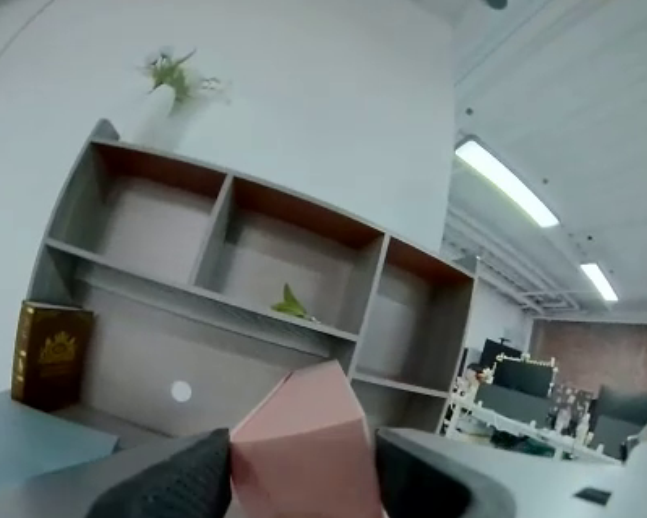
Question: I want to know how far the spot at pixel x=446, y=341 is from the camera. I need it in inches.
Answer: It's 20.6 inches away.

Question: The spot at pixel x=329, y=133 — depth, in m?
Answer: Close to 0.654 meters.

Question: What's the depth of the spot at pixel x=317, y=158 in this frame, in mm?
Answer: Somewhere near 626 millimeters.

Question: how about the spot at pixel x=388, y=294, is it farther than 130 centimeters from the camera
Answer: nope

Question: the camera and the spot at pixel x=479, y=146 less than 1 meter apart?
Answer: nope

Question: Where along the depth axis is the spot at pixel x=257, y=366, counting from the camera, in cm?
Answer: Maybe 47.7 centimeters.

